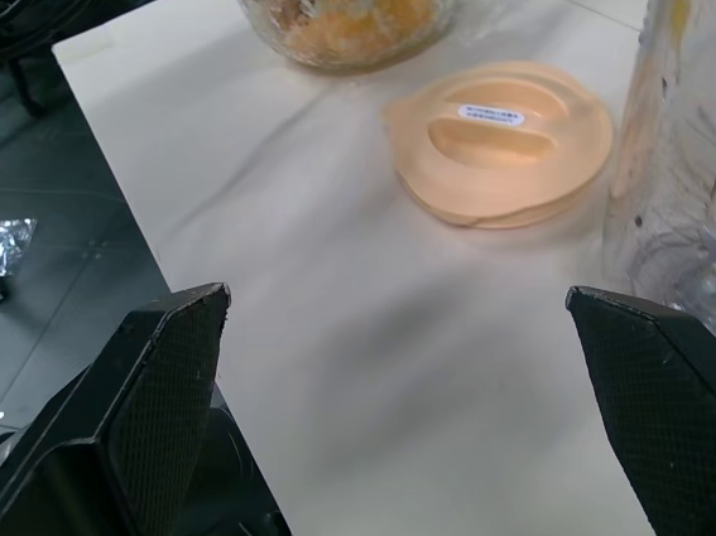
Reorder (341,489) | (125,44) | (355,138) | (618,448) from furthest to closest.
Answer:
(125,44)
(355,138)
(341,489)
(618,448)

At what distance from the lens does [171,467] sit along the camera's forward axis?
2.71 inches

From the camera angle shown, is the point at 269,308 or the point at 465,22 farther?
the point at 465,22

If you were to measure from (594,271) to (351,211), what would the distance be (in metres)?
0.14

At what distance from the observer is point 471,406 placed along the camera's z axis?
22.4 cm

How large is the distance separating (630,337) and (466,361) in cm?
16.3

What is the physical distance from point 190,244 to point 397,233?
133 mm

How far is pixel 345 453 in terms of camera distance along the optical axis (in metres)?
0.22

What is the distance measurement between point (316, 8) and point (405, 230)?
177 mm

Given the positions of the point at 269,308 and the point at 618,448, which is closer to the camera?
the point at 618,448

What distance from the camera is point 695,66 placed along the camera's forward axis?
11.8 centimetres

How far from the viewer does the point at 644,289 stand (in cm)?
19.6

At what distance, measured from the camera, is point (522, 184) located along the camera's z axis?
0.27m

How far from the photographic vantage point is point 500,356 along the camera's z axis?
0.23 metres

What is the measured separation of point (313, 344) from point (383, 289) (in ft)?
0.16

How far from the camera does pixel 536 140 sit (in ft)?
0.93

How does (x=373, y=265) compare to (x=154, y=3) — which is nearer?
(x=373, y=265)

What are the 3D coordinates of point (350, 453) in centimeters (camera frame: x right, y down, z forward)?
(-0.3, 8.3, 22.2)

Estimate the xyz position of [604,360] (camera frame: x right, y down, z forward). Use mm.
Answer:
(43, 16, 85)

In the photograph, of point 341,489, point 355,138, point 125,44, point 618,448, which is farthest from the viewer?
point 125,44

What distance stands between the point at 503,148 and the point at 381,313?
0.399 ft

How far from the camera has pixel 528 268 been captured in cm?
26.1

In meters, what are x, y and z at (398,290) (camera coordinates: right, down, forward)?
(0.022, 0.012, 0.267)
